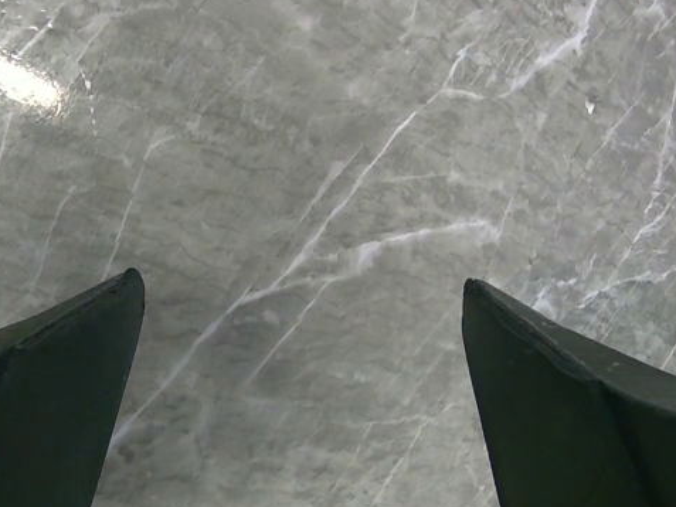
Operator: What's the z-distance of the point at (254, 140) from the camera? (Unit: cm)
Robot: Roughly 23.2 centimeters.
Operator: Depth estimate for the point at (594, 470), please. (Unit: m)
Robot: Roughly 0.079 meters from the viewpoint.
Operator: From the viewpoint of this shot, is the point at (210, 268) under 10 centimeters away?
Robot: no
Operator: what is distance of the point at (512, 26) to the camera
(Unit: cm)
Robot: Roughly 30.1 centimeters.
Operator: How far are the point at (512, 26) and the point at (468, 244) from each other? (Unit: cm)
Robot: I'd say 12.3 centimeters.
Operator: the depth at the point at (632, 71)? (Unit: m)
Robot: Maybe 0.363 meters.
